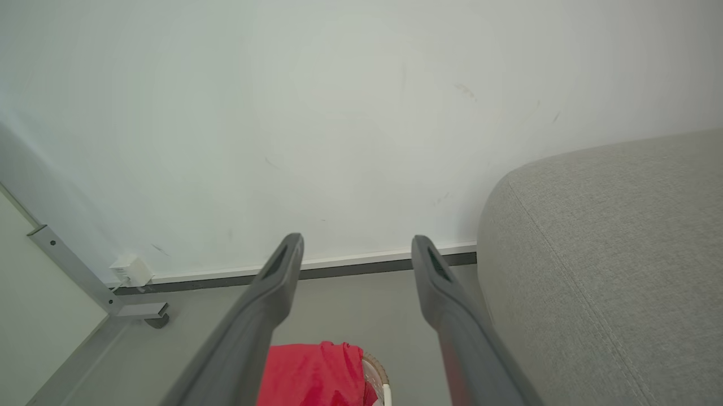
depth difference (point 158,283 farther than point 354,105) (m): 0.375
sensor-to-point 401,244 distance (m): 0.715
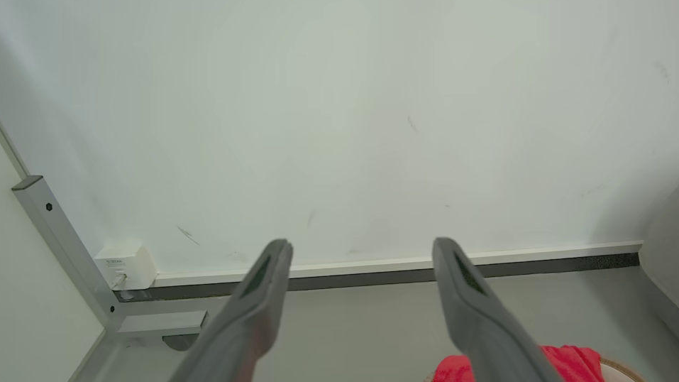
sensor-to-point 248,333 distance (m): 0.075
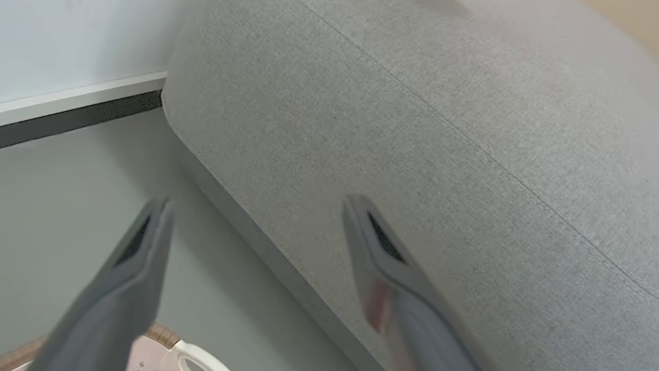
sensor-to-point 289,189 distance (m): 0.417
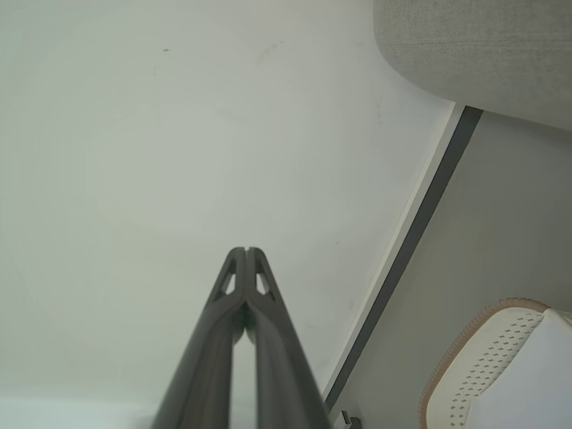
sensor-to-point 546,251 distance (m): 0.470
